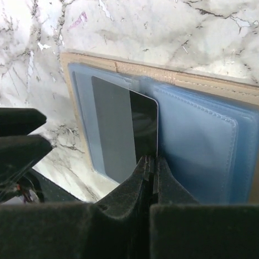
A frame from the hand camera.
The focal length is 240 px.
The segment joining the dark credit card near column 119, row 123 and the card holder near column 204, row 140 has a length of 6 centimeters.
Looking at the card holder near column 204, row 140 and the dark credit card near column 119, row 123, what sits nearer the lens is the card holder.
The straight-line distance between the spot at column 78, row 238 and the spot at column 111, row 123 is 14 centimeters.
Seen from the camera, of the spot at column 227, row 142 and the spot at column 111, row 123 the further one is the spot at column 111, row 123.
